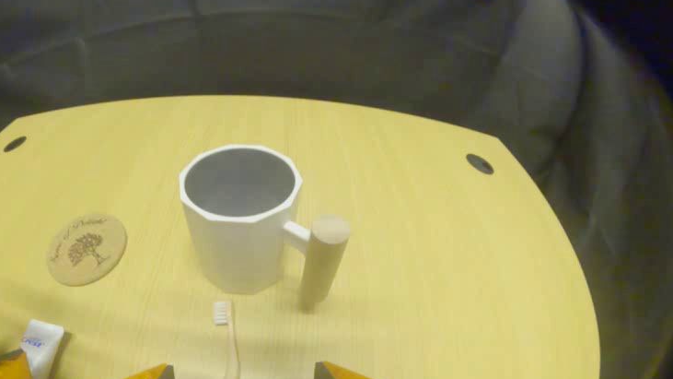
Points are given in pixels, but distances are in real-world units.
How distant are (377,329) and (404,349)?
3.2cm

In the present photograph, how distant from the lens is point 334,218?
171 millimetres

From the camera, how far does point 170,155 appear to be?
0.349 meters

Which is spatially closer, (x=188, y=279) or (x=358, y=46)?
(x=188, y=279)

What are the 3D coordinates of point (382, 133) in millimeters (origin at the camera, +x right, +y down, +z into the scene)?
(82, -109, 495)

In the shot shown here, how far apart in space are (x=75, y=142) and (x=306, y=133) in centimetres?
38.5

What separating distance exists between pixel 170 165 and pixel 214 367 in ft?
0.918

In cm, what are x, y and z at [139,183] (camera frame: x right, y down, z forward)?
(-23.0, -1.8, 29.6)

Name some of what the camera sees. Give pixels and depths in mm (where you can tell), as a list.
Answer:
- toothpaste (40, 351): 101 mm
- cup (238, 218)

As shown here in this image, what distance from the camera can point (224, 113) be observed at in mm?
463

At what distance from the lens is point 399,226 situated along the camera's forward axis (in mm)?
323

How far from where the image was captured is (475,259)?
0.310 metres

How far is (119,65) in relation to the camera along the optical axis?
0.468 m

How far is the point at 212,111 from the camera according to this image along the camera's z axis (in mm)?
468

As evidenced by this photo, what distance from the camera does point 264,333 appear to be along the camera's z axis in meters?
0.197

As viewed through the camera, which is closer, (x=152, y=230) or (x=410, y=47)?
(x=152, y=230)

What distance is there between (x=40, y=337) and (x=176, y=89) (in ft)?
1.916

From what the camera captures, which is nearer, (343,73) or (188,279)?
(188,279)
